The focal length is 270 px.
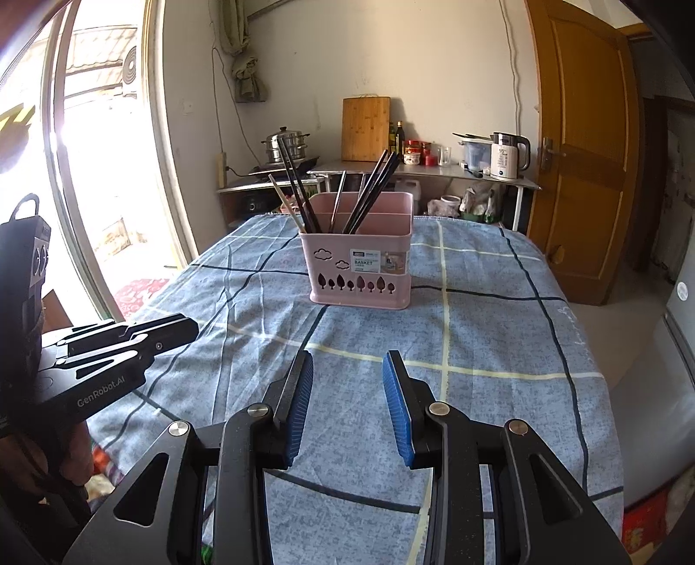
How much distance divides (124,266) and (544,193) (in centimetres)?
396.8

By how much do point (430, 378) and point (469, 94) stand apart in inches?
66.41

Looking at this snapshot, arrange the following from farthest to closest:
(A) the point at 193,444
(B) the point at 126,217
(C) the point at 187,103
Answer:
(B) the point at 126,217 > (C) the point at 187,103 > (A) the point at 193,444

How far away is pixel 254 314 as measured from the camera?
0.373 meters

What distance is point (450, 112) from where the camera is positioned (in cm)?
125.7

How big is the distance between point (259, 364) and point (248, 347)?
0.118 feet

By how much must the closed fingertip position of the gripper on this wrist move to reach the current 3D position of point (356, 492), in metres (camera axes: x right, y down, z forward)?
(0.008, 0.126, 0.044)

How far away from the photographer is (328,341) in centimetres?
32.1

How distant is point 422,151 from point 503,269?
128.2cm

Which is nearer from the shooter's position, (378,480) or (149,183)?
(378,480)

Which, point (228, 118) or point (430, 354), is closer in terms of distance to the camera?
point (430, 354)

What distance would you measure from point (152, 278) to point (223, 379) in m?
2.389

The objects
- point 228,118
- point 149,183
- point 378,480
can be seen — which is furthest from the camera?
point 228,118

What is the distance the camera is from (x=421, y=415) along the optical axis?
0.248 ft

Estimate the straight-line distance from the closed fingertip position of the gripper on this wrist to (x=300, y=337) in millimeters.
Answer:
212

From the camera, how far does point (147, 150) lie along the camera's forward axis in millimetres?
1056

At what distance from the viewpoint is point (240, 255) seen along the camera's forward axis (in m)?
0.549

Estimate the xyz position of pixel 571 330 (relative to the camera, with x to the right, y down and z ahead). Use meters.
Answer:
(0.319, 0.054, 0.274)

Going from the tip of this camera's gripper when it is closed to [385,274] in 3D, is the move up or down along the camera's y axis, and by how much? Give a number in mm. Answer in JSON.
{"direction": "up", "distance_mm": 59}

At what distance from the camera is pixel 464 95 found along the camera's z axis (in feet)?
3.817

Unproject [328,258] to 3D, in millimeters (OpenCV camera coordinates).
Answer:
(-23, -44, 352)

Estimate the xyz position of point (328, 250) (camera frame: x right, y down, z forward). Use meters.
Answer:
(-0.022, -0.054, 0.342)

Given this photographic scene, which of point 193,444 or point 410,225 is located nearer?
point 193,444

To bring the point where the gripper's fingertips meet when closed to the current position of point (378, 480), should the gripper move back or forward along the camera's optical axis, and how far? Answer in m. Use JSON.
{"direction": "forward", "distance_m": 0.050}

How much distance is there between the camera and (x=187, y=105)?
104.4 cm

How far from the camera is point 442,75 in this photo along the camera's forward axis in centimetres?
113.2

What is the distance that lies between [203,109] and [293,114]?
631mm
